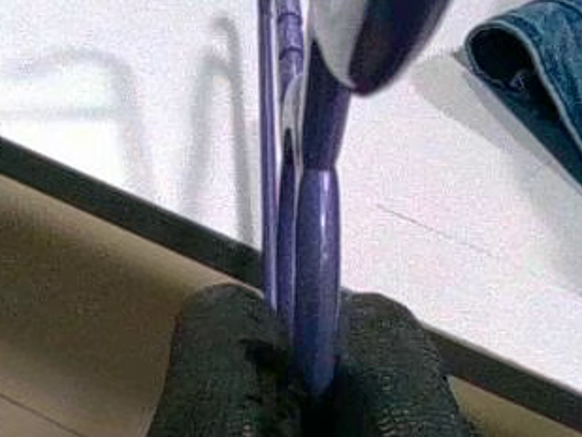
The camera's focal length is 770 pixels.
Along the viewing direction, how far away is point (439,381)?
I'd estimate 7.2 centimetres.
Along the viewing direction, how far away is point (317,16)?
I'd estimate 6.2 centimetres.
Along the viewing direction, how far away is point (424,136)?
I'd estimate 28.1 centimetres.
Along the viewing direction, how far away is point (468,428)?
I'd estimate 6.8 centimetres.
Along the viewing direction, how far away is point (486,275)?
I'd estimate 24.0 centimetres.
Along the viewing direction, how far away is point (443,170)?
I'd estimate 27.0 centimetres.
